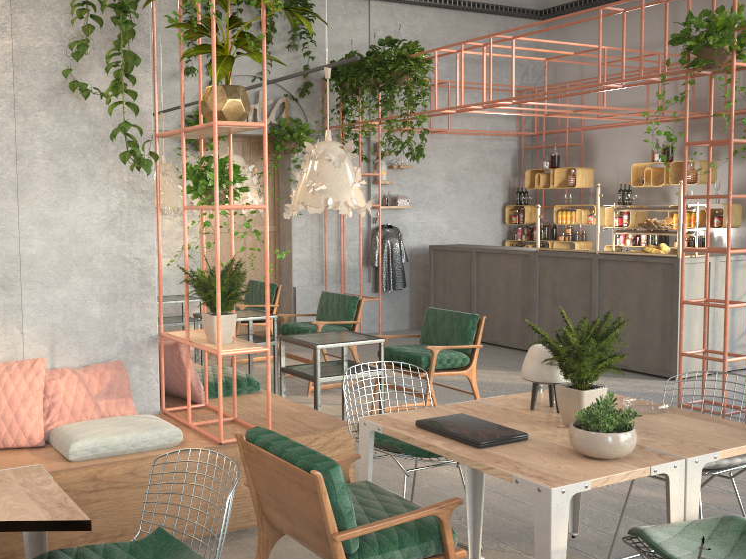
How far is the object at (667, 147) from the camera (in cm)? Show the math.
Edges: (670, 130), (666, 163)
Real size ~ 41.7 cm
Apparent size = sqrt((670 - 666)**2 + (163 - 130)**2) = 33 px
Focal length ~ 890 px
Distance = focal length * real size / apparent size = 890 * 41.7 / 33 = 1124.6 cm
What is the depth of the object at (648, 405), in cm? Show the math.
Edges: (622, 403), (668, 410)
Real size ~ 21.8 cm
Apparent size = sqrt((668 - 622)**2 + (410 - 403)**2) = 47 px
Distance = focal length * real size / apparent size = 890 * 21.8 / 47 = 412.8 cm
